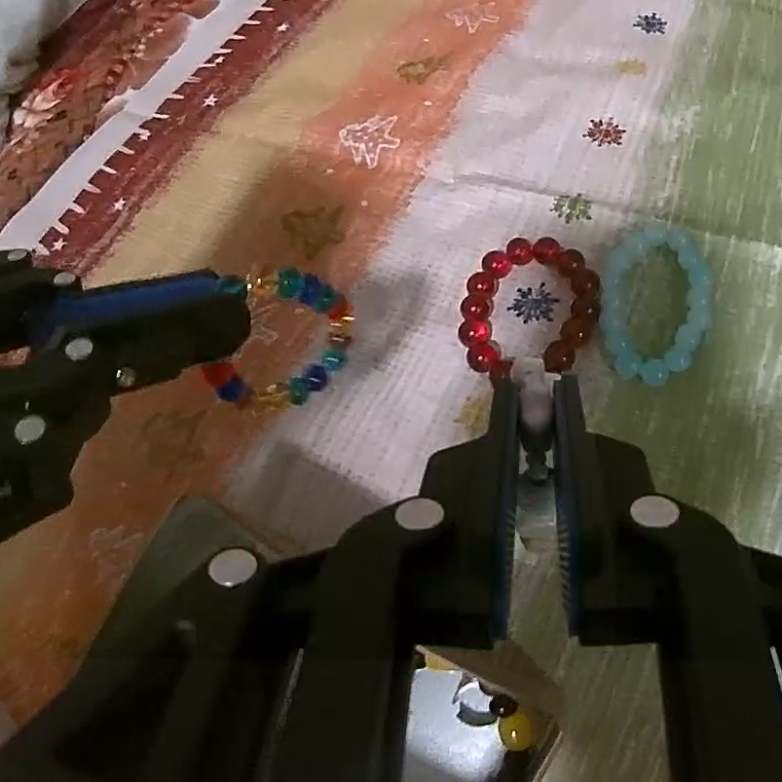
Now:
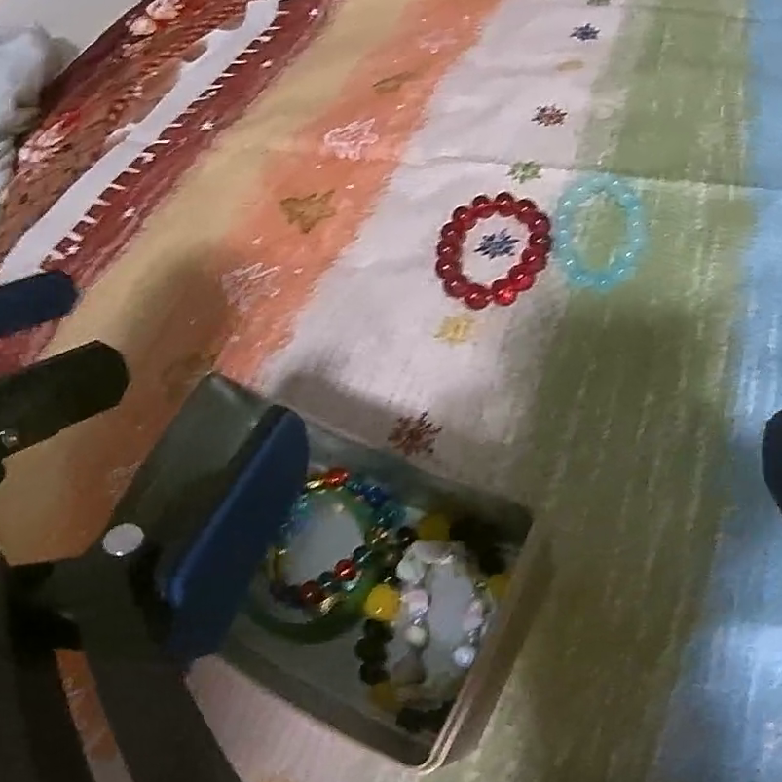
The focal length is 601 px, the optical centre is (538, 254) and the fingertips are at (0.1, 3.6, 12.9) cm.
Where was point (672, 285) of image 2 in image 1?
[733, 381]
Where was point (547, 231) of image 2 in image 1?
[594, 294]
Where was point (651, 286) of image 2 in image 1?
[710, 381]
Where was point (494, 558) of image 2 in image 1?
[507, 696]
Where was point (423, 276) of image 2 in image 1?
[443, 338]
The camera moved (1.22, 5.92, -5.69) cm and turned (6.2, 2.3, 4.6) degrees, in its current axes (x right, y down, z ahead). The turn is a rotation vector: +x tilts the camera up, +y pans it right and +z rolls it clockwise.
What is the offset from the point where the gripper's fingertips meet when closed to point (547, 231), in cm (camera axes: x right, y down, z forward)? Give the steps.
Same point in image 1: (594, 294)
Lens distortion: small
Without the rotation = (594, 294) rotated by (-6.2, -2.3, -4.6) degrees = (576, 356)
Disparity in y = 356 - 231 = 125 px
Pixels from centre = 356 - 254 = 102 px
Depth = (focal length * move down - pixels from centre * move ahead) / disparity = (601 * 5.92 - 102 * (-5.69)) / 125 = (3557.92 - (-580.38)) / 125 = 4138.3 / 125 = 33.1 cm
Right of the camera = (x - centre x) * depth / focal length = (547 - 538) * 33.1 / 601 = 0.5 cm
Down from the camera = (y - centre y) * depth / focal length = (231 - 254) * 33.1 / 601 = -1.3 cm
From the fingertips = (right, down, depth) - fingertips = (0.5, -1.3, 33.1) - (0.1, 3.6, 12.9) = (0.4, -4.9, 20.2) cm
Between the fingers? no
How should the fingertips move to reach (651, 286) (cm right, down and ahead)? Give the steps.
Same point in image 1: (710, 381)
Lens distortion: small
Without the rotation = (710, 381) rotated by (-6.2, -2.3, -4.6) degrees = (701, 435)
Disparity in y = 435 - 286 = 149 px
Pixels from centre = 435 - 254 = 181 px
Depth = (focal length * move down - pixels from centre * move ahead) / disparity = (601 * 5.92 - 181 * (-5.69)) / 149 = (3557.92 - (-1029.89)) / 149 = 4587.81 / 149 = 30.8 cm
Right of the camera = (x - centre x) * depth / focal length = (651 - 538) * 30.8 / 601 = 5.8 cm
Down from the camera = (y - centre y) * depth / focal length = (286 - 254) * 30.8 / 601 = 1.6 cm
From the fingertips = (right, down, depth) - fingertips = (5.8, 1.6, 30.8) - (0.1, 3.6, 12.9) = (5.7, -2.0, 17.9) cm
Between the fingers? no
